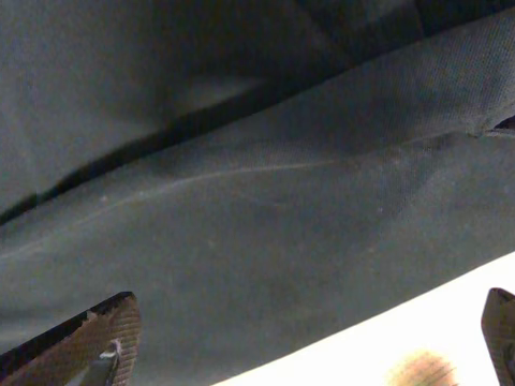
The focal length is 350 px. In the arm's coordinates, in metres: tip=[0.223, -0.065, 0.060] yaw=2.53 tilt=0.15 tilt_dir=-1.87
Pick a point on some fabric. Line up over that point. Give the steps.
Fabric: pixel (274, 226)
Spot straight below the gripper: (315, 221)
Offset right in the image ≈ -0.019 m
Offset up in the image ≈ -0.004 m
Image right, in the arm's axes = (cos(yaw), sin(yaw)) = (cos(2.53), sin(2.53)) = (-0.819, 0.574)
Image up, in the arm's axes = (-sin(yaw), cos(yaw)) = (-0.574, -0.819)
Move = offset right × image right + offset up × image up = -0.019 × (-0.819, 0.574) + (-0.004) × (-0.574, -0.819) = (0.018, -0.008) m
New position = tip + move = (0.223, -0.065) + (0.018, -0.008) = (0.241, -0.073) m
Length of the move = √(0.018² + (-0.008)²) = 0.01970 m
Lined up to begin with (within 0.02 m)? 0.01970 < 0.02, so yes
